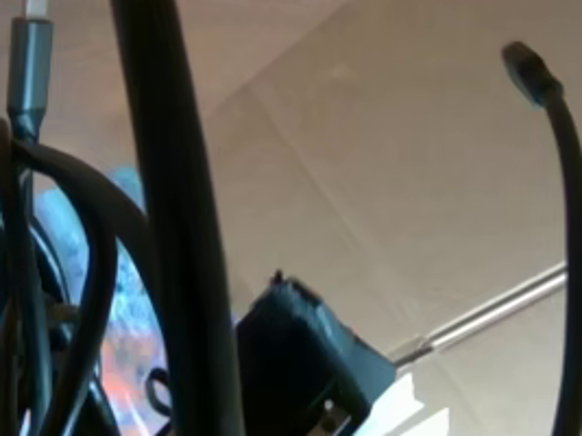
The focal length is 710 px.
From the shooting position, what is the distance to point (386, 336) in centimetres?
99.5

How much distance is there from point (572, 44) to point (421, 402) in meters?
0.498

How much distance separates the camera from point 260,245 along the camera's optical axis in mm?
1019

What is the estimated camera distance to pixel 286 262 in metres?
1.013

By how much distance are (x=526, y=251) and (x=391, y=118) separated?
9.34 inches

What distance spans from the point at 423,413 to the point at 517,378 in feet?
0.451

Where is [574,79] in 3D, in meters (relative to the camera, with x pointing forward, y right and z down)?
(0.861, 0.323, -0.158)

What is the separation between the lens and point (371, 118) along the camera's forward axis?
36.79 inches

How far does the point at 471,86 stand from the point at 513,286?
25.8 cm

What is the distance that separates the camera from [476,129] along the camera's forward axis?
0.902 m

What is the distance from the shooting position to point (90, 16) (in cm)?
43.1

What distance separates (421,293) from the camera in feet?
3.172

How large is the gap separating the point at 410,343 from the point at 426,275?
0.100 metres

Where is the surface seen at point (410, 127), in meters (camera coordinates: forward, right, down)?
(0.923, 0.148, -0.113)

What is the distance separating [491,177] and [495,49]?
0.503 ft

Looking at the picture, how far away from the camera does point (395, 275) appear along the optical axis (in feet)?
3.186

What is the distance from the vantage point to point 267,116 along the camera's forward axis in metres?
0.974

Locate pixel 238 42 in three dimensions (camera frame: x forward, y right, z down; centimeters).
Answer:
(72.8, -5.5, -17.7)

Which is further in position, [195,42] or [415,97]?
[415,97]
